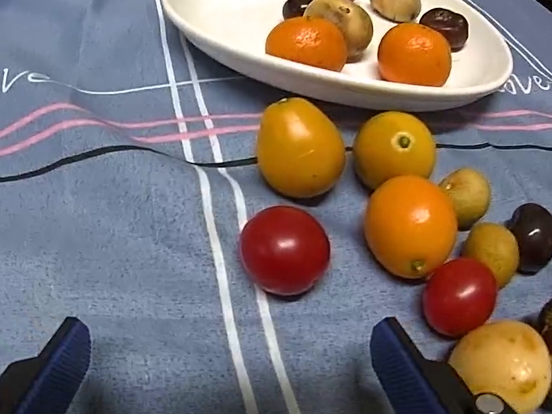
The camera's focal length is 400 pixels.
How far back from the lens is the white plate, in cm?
28.7 centimetres from the camera.
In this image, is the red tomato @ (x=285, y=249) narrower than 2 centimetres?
No.
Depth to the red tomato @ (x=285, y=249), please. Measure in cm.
Roughly 13.1 centimetres from the viewpoint.
